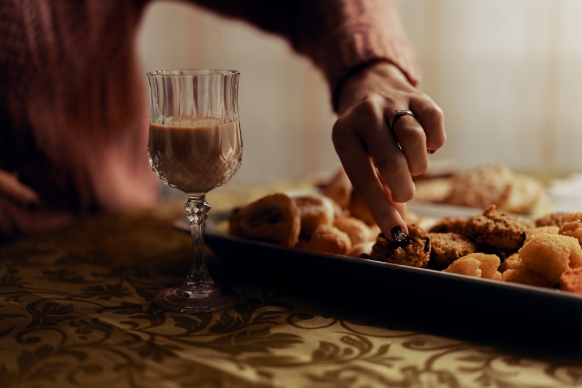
How far away does the glass stem sit from the point where this was shot?
[A] 0.89 m
[B] 0.62 m
B

how far is it the glass foot base seen at column 198, row 300 to the wine glass seen at column 195, row 165
[A] 0.19 m
[B] 0.09 m
B

How much further from the camera does pixel column 529, row 197 appear to be than the wine glass seen at column 195, row 165?
[A] 1.02 m
[B] 0.22 m
[C] 0.47 m
B

How far is the fried dough piece seen at column 268, row 220 from where the picture was taken?
[A] 0.95 m
[B] 0.65 m
B

Which one is less deep in the scene, the glass foot base or pixel column 3, row 116?
[A] the glass foot base
[B] pixel column 3, row 116
A

